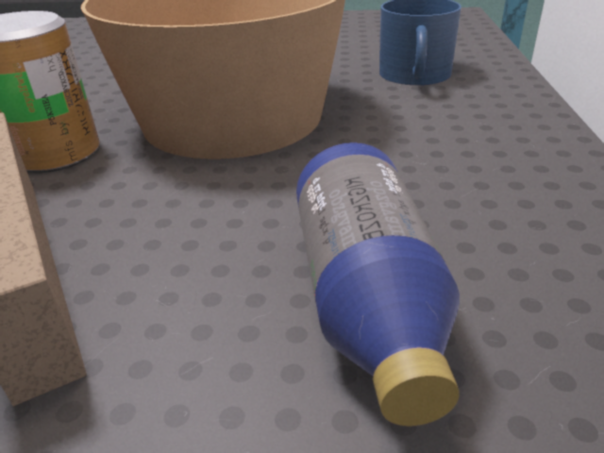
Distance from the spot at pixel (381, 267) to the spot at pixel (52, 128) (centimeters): 31.0
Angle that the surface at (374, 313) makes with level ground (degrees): 44
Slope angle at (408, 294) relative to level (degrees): 32
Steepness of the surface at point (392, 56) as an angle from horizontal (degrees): 89
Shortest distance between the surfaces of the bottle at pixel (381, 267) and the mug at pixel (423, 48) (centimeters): 22.5
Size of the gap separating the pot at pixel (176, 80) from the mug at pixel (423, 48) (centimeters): 7.6
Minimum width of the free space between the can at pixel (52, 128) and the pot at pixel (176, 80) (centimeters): 1.5
